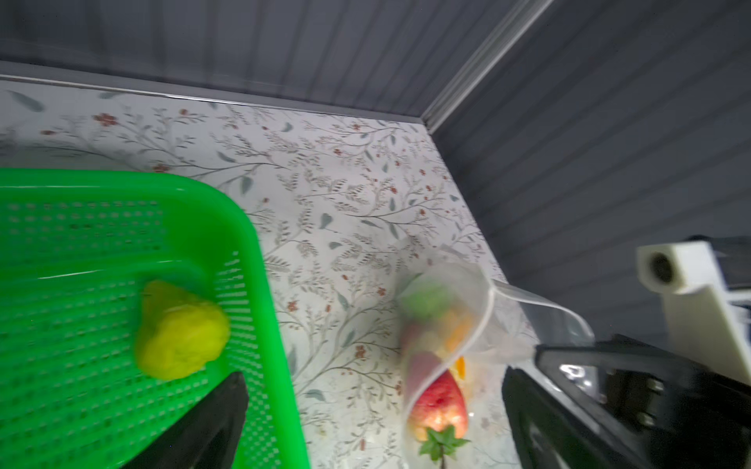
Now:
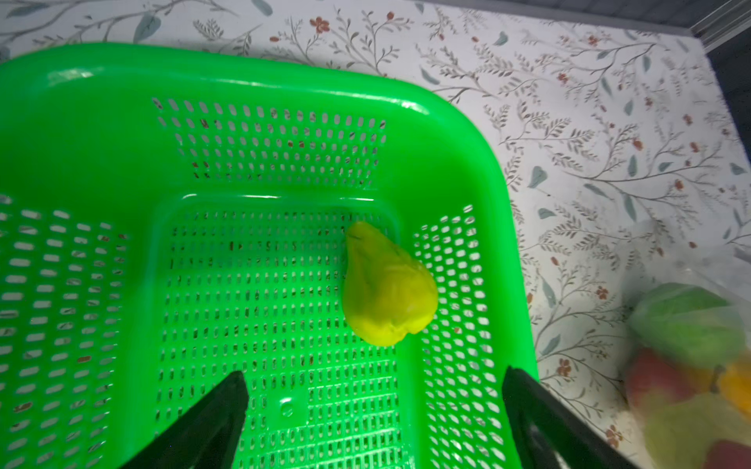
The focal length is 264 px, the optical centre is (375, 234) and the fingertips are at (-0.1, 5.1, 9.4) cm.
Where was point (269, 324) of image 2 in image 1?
[49, 404]
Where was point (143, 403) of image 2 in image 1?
out of view
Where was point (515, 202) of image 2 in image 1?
[310, 241]
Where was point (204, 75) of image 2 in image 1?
out of view
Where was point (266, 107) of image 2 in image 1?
[37, 200]
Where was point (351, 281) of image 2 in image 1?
[140, 333]
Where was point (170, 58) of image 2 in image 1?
out of view
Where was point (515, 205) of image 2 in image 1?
[310, 243]
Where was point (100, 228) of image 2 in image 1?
out of view
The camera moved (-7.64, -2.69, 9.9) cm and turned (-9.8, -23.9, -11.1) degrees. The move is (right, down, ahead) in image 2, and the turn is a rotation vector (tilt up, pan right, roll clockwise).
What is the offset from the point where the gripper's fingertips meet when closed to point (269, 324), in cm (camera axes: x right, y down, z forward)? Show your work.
Same point in image 1: (49, 404)
Lens distortion: small, but non-square pixels can throw off triangulation
Depth: about 19.9 cm
Right of the camera: about -8.0 cm
Down from the camera: about 6.4 cm
From the fingertips = (right, down, depth) - fingertips = (-8.0, 6.4, 19.9) - (-0.1, 5.1, 9.4) = (-7.9, 1.3, 10.5) cm
If I closed now, would that point be between the fingertips? no
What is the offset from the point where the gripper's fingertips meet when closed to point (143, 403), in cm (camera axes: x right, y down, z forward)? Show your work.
Same point in image 1: out of view, so can't triangulate
Depth: about 16.8 cm
Right of the camera: about -14.9 cm
Down from the camera: about 10.1 cm
From the fingertips = (right, down, depth) - fingertips = (-14.9, 10.1, 16.8) - (-0.1, 5.1, 9.4) = (-14.8, 5.0, 7.4) cm
If I closed now, would that point be between the fingertips? no
